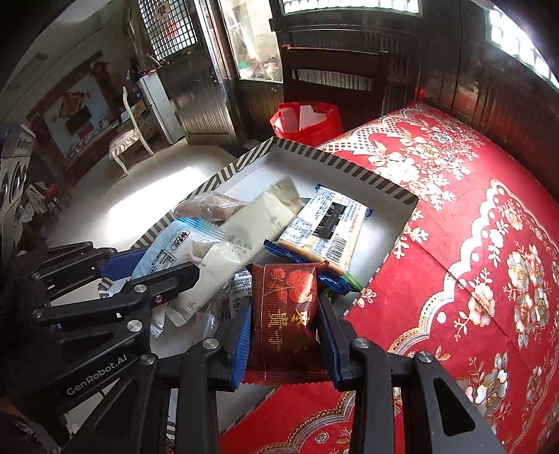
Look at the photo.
**Question:** Okay, the dark red packet seen at x=284, y=314 versus pixel x=111, y=231: which one's closer to the camera? Reply in plain English.
**Answer:** The nearer one is the dark red packet seen at x=284, y=314.

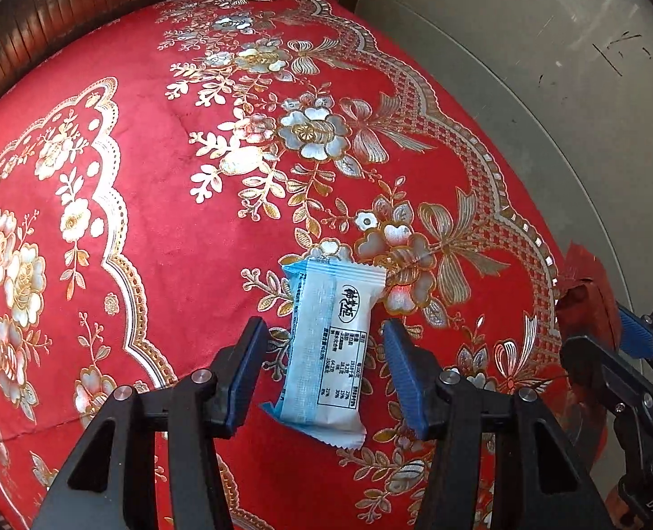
**Question:** Okay, the white-and-blue snack packet seen at x=327, y=351 versus pixel x=270, y=339: which one's closer to the camera? Reply in plain English.
**Answer:** The nearer one is the white-and-blue snack packet seen at x=327, y=351.

